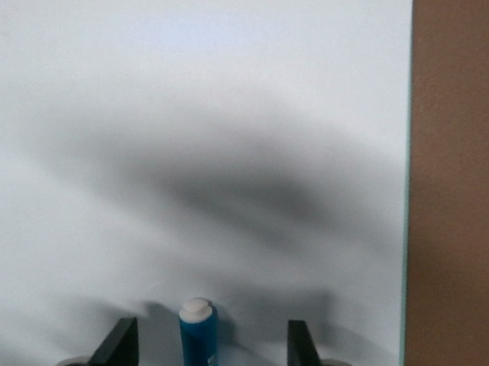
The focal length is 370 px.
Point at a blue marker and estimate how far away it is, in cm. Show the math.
Pixel: (201, 364)
Edges: (184, 365), (216, 364)
Apparent size = sqrt((216 - 184)^2 + (365 - 364)^2) = 32 px
Actual size ≈ 1.5 cm
Depth = focal length * actual size / apparent size = 370 * 1.5 / 32 = 17.3 cm
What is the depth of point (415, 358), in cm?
17.5
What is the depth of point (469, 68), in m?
0.151
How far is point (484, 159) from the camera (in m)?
0.157
